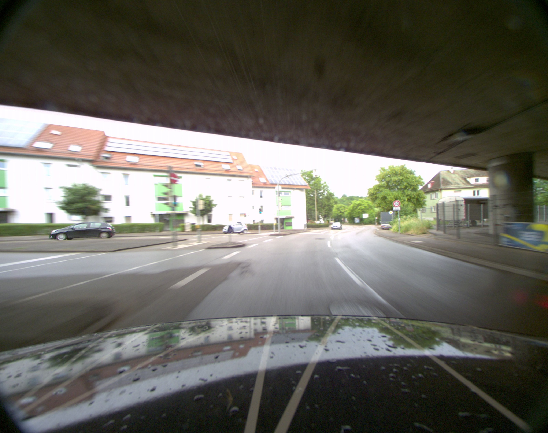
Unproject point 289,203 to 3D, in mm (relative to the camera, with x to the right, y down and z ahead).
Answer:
(2855, -3105, 39034)

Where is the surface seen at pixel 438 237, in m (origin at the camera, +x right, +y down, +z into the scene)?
(10.68, 1.25, 12.57)

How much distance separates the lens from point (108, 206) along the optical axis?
77.4 feet

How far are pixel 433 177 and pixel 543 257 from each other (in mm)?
48946

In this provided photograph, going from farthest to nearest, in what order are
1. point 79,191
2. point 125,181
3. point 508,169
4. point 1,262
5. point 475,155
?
point 125,181 → point 79,191 → point 508,169 → point 475,155 → point 1,262

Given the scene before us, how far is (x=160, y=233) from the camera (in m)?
22.7

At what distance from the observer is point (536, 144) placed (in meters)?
8.10

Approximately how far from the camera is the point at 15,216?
65.9ft

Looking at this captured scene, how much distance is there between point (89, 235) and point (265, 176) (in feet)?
92.6

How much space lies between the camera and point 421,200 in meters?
39.2

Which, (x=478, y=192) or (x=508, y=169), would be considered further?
(x=478, y=192)

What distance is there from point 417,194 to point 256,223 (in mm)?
32140

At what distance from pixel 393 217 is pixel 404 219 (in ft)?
27.3

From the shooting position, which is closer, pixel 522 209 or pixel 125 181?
pixel 522 209

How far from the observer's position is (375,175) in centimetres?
4305

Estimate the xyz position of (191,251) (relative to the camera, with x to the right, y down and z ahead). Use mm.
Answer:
(-4180, 1619, 9589)

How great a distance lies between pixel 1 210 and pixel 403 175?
58.4 m

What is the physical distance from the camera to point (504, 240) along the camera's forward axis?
24.0 feet

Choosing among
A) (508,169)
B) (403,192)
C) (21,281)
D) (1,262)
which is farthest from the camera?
(403,192)

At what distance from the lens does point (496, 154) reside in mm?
9335

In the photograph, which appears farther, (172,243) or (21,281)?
(172,243)

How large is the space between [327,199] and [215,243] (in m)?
45.7

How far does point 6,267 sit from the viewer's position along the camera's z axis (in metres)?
6.68
